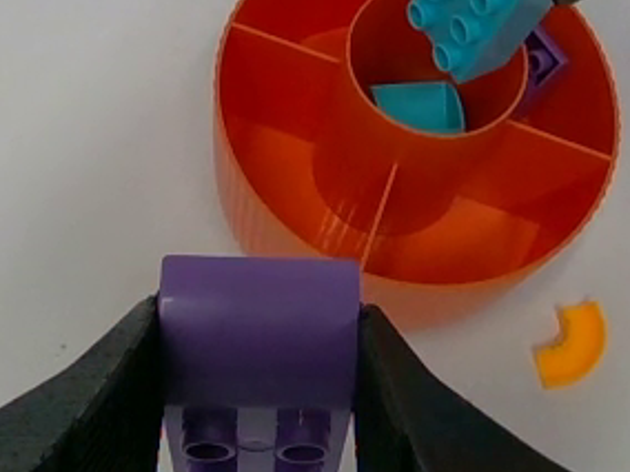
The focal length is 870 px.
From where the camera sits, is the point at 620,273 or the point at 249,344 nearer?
the point at 249,344

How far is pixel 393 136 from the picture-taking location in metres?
0.283

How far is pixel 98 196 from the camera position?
0.390m

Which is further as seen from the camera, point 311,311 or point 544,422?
point 544,422

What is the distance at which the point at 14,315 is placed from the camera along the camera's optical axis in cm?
36.9

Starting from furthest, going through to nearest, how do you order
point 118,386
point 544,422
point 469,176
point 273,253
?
1. point 544,422
2. point 469,176
3. point 273,253
4. point 118,386

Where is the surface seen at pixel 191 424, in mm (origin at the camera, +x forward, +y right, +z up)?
(141, -20, -31)

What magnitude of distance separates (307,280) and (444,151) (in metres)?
0.163

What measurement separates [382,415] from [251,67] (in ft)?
0.798

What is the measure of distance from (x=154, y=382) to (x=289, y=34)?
0.865ft

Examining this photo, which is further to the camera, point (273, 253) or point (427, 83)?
point (427, 83)

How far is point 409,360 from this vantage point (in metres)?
0.117

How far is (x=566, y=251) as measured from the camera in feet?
1.293

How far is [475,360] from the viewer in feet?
1.228

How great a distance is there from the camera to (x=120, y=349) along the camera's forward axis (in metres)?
0.119

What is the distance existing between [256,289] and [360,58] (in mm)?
193

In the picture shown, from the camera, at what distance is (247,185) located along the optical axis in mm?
289

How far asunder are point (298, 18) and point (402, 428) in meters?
0.295

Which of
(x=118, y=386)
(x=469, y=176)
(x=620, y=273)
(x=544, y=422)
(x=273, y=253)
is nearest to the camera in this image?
(x=118, y=386)

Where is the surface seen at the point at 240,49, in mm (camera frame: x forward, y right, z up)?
(317, -27, 68)

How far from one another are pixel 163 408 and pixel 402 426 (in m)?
0.056

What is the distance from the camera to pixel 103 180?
0.393 metres

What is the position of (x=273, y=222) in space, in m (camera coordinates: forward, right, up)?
(0.286, -0.014, 0.004)
